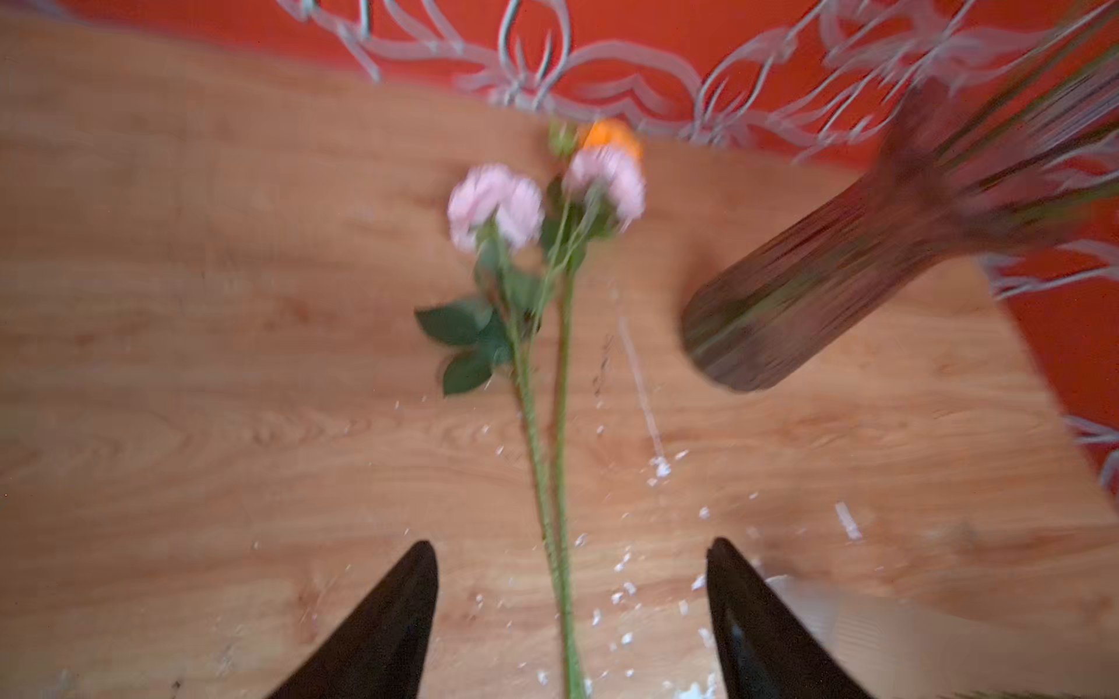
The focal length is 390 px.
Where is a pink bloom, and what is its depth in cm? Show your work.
Location: (491, 190)
Edges: (448, 210), (541, 204)
Span in pixels = sqrt((541 - 448)^2 + (210 - 204)^2) = 93 px
Physical span ≈ 7.9 cm
Depth = focal length * physical span / span in pixels = 390 * 7.9 / 93 = 33.1 cm
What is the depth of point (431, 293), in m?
0.33
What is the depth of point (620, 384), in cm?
33.8
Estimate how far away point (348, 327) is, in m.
0.30
